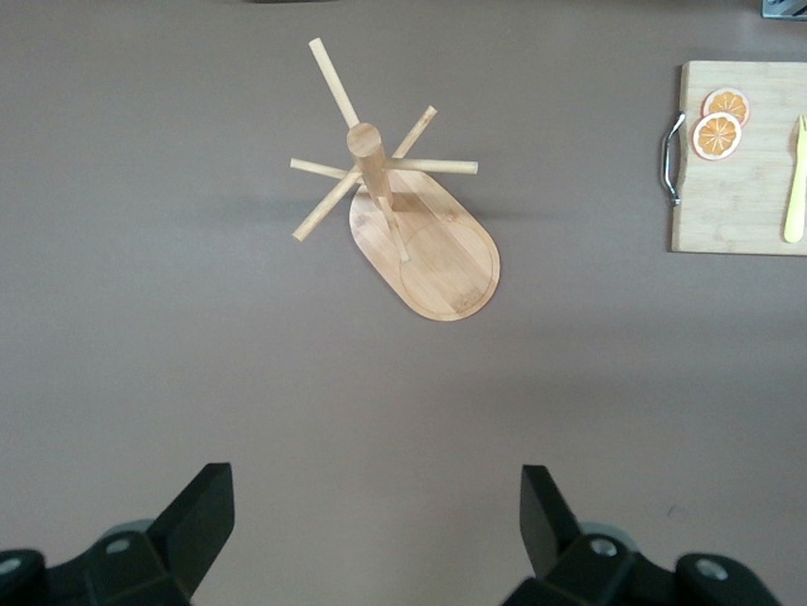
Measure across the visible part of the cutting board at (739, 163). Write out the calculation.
Actual span ≈ 23.8 cm
Edges: (738, 252), (741, 62)
Apparent span = √((741 − 738)² + (252 − 62)²) = 190 px
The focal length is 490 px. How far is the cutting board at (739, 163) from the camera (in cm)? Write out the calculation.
Distance from the camera = focal length × actual span ÷ apparent span = 490 × 23.8 ÷ 190 = 61.4 cm
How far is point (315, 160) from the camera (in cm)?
62.9
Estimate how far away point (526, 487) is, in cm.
13.9
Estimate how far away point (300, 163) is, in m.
0.51
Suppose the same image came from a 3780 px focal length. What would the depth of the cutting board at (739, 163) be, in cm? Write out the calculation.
Distance from the camera = focal length × actual span ÷ apparent span = 3780 × 23.8 ÷ 190 = 473.5 cm
